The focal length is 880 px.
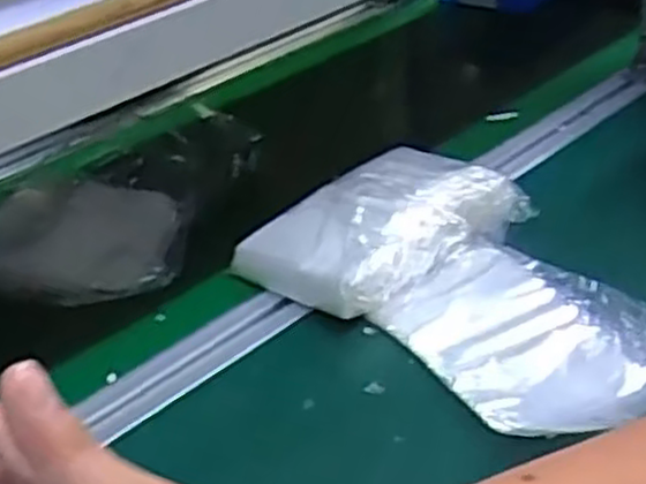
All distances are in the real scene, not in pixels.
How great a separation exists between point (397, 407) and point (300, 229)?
0.528ft

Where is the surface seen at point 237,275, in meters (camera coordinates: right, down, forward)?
(-0.062, 0.025, 0.634)

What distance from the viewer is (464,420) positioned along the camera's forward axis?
1.608 feet

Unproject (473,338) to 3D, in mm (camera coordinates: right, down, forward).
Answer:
(95, 61, 558)

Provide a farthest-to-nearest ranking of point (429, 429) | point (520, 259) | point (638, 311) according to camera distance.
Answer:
point (520, 259)
point (638, 311)
point (429, 429)

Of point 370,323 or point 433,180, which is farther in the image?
point 433,180

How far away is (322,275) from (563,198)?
0.775 feet

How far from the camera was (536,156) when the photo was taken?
29.97 inches

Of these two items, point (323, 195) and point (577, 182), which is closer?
point (323, 195)

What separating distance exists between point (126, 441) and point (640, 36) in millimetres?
621

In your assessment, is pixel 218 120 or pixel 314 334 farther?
pixel 218 120

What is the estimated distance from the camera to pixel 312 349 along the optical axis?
1.844 feet

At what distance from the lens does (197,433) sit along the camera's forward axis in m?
0.512

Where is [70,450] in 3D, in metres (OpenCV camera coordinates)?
(-0.073, 0.060, 0.253)

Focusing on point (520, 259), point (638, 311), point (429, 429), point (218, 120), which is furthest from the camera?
point (218, 120)

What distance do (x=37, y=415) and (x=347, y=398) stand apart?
0.297 meters

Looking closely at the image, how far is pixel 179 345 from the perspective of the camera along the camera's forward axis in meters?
0.585

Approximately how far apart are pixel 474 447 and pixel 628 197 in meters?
0.310

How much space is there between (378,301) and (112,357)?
191 millimetres

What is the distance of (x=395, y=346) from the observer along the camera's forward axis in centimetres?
55.4

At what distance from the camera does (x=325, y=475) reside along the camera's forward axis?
48.6cm

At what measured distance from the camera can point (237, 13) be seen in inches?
20.40

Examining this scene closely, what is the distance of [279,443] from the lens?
50.6 centimetres
